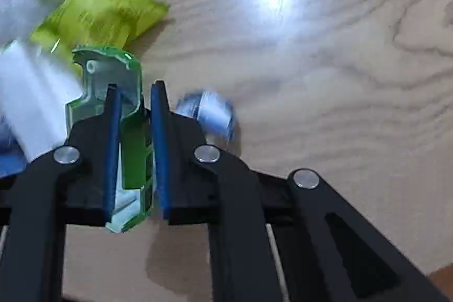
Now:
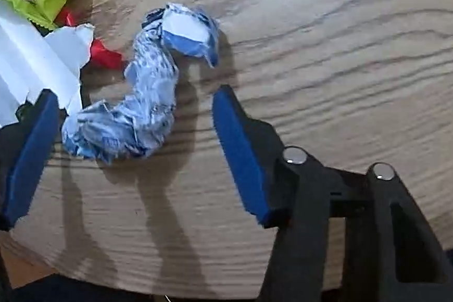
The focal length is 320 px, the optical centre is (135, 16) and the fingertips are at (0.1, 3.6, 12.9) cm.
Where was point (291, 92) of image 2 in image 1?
[278, 165]
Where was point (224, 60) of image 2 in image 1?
[235, 138]
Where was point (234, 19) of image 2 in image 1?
[245, 110]
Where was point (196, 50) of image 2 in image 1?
[220, 129]
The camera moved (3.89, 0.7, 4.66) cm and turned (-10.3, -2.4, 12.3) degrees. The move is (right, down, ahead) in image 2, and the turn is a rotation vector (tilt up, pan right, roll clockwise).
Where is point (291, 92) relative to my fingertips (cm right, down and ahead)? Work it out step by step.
Match in image 1: (278, 165)
Lens distortion: too large to triangulate
Depth by eye ~ 12.0 cm
Right of the camera ~ 6.5 cm
Down from the camera ~ 3.2 cm
Offset = (right, down, depth) - fingertips = (6.5, 3.2, 12.0) - (0.1, 3.6, 12.9) = (6.4, -0.4, -0.9) cm
Would closing now pinch that exact spot? no
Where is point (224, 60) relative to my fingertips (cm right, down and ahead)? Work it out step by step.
Match in image 1: (235, 138)
Lens distortion: too large to triangulate
Depth by eye ~ 14.1 cm
Right of the camera ~ 4.1 cm
Down from the camera ~ 2.0 cm
Offset = (right, down, depth) - fingertips = (4.1, 2.0, 14.1) - (0.1, 3.6, 12.9) = (4.0, -1.6, 1.2) cm
Would closing now pinch that exact spot? no
